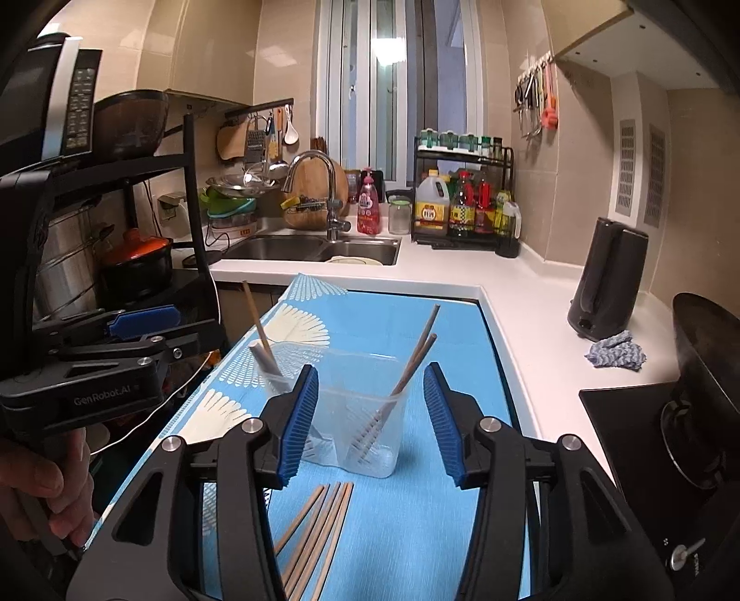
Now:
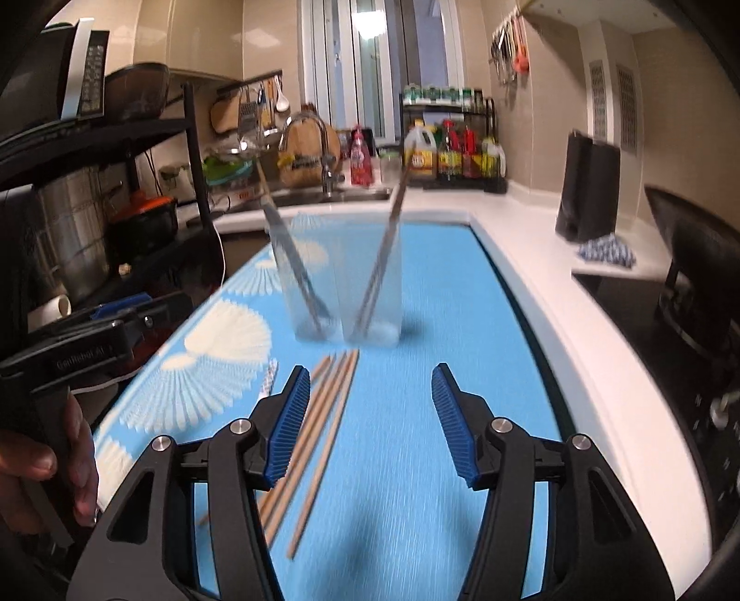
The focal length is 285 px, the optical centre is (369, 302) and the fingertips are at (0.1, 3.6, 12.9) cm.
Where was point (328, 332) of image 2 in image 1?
[321, 451]
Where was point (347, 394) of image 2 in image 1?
[341, 525]
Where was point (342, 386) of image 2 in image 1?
[335, 518]
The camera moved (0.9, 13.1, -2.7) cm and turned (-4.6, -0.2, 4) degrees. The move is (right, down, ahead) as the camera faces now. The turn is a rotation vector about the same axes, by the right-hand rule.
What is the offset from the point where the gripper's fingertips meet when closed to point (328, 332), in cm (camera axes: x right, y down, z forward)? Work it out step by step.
Match in image 1: (321, 451)
Lens distortion: too large to triangulate
Estimated depth ≈ 35.5 cm
Right of the camera = (x − centre x) × depth ÷ focal length = (328 − 369) × 35.5 ÷ 285 = -5.1 cm
Down from the camera = (y − centre y) × depth ÷ focal length = (332 − 302) × 35.5 ÷ 285 = 3.7 cm
From the fingertips = (right, down, depth) − fingertips = (-5.1, 3.7, 35.5) − (0.1, 3.6, 12.9) = (-5.2, 0.1, 22.6) cm
Between the fingers? no
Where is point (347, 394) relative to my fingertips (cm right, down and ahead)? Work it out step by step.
Match in image 1: (341, 525)
Lens distortion: too large to triangulate
Estimated depth ≈ 27.8 cm
Right of the camera ≈ -2.3 cm
Down from the camera ≈ 9.2 cm
From the fingertips = (right, down, depth) − fingertips = (-2.3, 9.2, 27.8) − (0.1, 3.6, 12.9) = (-2.4, 5.6, 14.9) cm
Between the fingers? no
